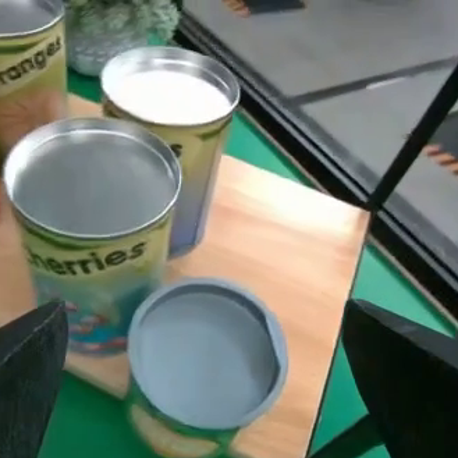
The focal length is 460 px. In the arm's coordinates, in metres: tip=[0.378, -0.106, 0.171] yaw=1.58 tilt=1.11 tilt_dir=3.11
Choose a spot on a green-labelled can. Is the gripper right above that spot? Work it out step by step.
Green-labelled can: at (206, 348)
Spot straight below the gripper: (188, 435)
Offset right in the image: about 0.008 m
Offset up in the image: about 0.035 m
Image right, in the arm's axes = (cos(yaw), sin(yaw)) = (cos(1.58), sin(1.58)) = (-0.009, 1.000)
Image up, in the arm's axes = (-sin(yaw), cos(yaw)) = (-1.000, -0.009)
Move = offset right * image right + offset up * image up = 0.008 * (-0.009, 1.000) + 0.035 * (-1.000, -0.009) = (-0.035, 0.008) m
Goal = tip + move = (0.378, -0.106) + (-0.035, 0.008) = (0.343, -0.098) m
Distance to move = sqrt((-0.035)^2 + 0.008^2) = 0.036 m
Lined up (within 0.02 m)? 0.036 >= 0.02, so no
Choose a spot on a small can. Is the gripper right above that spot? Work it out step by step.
Small can: at (169, 88)
Spot straight below the gripper: (188, 435)
Offset right in the image: about -0.012 m
Offset up in the image: about 0.141 m
Image right, in the arm's axes = (cos(yaw), sin(yaw)) = (cos(1.58), sin(1.58)) = (-0.009, 1.000)
Image up, in the arm's axes = (-sin(yaw), cos(yaw)) = (-1.000, -0.009)
Move = offset right * image right + offset up * image up = -0.012 * (-0.009, 1.000) + 0.141 * (-1.000, -0.009) = (-0.141, -0.013) m
Goal = tip + move = (0.378, -0.106) + (-0.141, -0.013) = (0.237, -0.119) m
Distance to move = sqrt((-0.141)^2 + (-0.013)^2) = 0.142 m
Lined up (within 0.02 m)? 0.142 >= 0.02, so no
